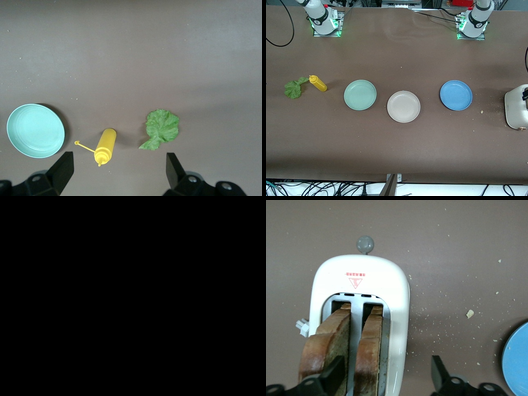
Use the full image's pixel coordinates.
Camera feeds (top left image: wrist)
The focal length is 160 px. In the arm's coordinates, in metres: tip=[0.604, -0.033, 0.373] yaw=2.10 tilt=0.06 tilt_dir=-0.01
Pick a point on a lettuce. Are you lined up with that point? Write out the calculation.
Lettuce: pixel (163, 128)
Where the gripper would land: (131, 97)
Error right in the picture ≈ 0.109 m
Error up in the picture ≈ -0.104 m
Picture right, in the arm's axes = (cos(yaw), sin(yaw)) = (cos(2.10), sin(2.10)) = (-0.505, 0.863)
Picture up, in the arm's axes = (-sin(yaw), cos(yaw)) = (-0.863, -0.505)
Move = error right × picture right + error up × picture up = 0.109 × (-0.505, 0.863) + (-0.104) × (-0.863, -0.505) = (0.035, 0.147) m
New position = tip + move = (0.604, -0.033) + (0.035, 0.147) = (0.639, 0.114) m
Length of the move = √(0.035² + 0.147²) = 0.151 m
Lined up (within 0.02 m)? 0.151 ≥ 0.02, so no
